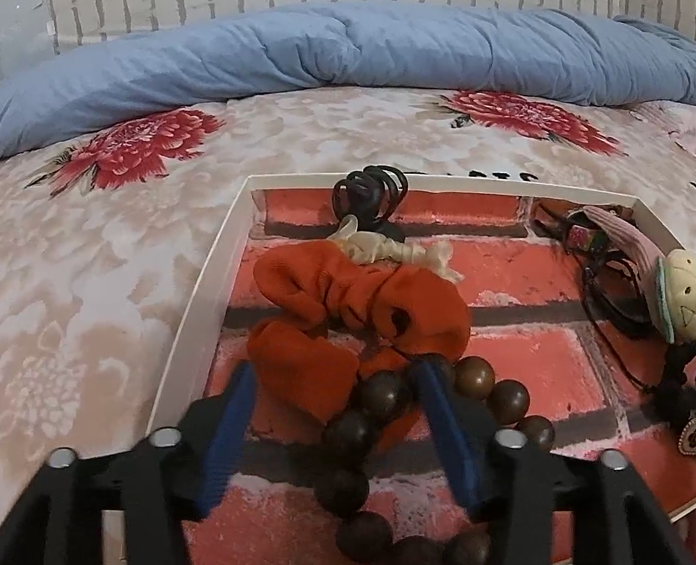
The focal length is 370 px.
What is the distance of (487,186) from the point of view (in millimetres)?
252

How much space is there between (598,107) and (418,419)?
2.618 ft

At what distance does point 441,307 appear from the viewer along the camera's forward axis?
0.448 ft

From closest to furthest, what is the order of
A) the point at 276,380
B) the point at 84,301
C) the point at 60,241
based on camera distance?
the point at 276,380 < the point at 84,301 < the point at 60,241

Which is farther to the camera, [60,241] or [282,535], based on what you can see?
[60,241]

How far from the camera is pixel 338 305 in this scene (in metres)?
0.150

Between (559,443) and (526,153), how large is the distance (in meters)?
0.322

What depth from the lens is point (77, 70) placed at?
1.506 feet

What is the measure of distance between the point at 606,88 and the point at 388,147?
58.7cm

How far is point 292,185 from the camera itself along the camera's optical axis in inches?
9.83

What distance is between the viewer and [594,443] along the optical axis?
13.4 centimetres

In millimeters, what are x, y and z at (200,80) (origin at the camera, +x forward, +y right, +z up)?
(495, -233, 321)

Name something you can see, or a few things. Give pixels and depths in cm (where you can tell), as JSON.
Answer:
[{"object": "orange scrunchie", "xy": [337, 302], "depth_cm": 15.0}, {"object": "small flower charm", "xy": [695, 438]}, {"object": "blue rolled duvet", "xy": [337, 49], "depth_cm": 50.5}, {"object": "brown wooden bead bracelet", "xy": [355, 488]}, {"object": "shallow white-rimmed tray", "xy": [193, 314], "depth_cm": 15.6}, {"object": "cream braided tie", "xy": [397, 250]}]

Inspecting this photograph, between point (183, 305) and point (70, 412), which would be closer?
point (70, 412)

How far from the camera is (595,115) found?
54.8cm

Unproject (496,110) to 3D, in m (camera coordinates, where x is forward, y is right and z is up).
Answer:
(0.487, 0.226, 0.257)

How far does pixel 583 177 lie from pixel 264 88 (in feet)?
1.576

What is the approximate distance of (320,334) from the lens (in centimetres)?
15.8
